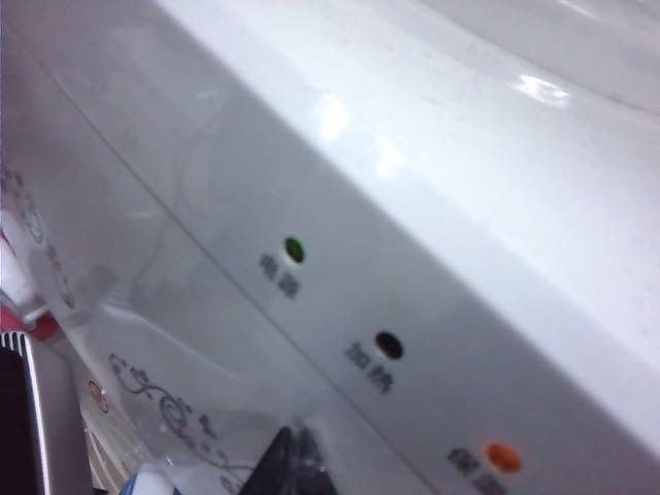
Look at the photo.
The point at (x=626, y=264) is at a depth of 78 mm.
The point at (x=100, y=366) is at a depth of 172 mm.
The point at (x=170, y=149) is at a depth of 100 mm.
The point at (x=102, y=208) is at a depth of 129 mm.
